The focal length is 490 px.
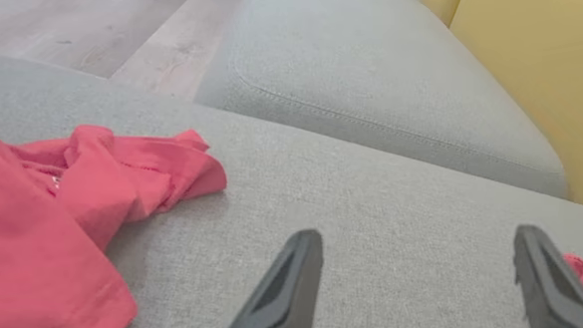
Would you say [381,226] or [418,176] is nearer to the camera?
[381,226]

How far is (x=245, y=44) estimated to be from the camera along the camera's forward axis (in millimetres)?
741

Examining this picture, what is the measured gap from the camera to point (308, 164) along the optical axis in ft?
1.321

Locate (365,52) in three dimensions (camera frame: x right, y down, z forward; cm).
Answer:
(11.8, -17.8, 78.6)

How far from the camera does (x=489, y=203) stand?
421 mm

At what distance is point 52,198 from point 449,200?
294 millimetres

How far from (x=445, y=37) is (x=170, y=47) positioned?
33.11 inches

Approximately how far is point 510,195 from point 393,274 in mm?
227

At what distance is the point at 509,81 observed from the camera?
1.070 m

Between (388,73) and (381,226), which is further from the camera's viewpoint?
(388,73)

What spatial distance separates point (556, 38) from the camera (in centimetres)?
92.5

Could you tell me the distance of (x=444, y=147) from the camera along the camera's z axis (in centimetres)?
65.2

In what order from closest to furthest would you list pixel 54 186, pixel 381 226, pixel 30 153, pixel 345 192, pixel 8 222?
pixel 8 222 < pixel 54 186 < pixel 30 153 < pixel 381 226 < pixel 345 192

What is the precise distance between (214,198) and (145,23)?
152.3 centimetres

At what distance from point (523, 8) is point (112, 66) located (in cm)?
103.6

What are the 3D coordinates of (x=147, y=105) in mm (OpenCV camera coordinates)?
(-115, -48, 449)

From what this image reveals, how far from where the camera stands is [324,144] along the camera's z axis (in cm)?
46.4

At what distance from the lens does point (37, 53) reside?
1.334 m

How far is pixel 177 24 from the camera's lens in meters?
1.804

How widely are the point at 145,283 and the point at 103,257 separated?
0.038m

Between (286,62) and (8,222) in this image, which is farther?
(286,62)

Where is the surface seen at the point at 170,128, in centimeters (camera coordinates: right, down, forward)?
(-8.9, -2.6, 40.9)

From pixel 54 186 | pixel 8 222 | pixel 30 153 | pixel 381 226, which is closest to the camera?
pixel 8 222
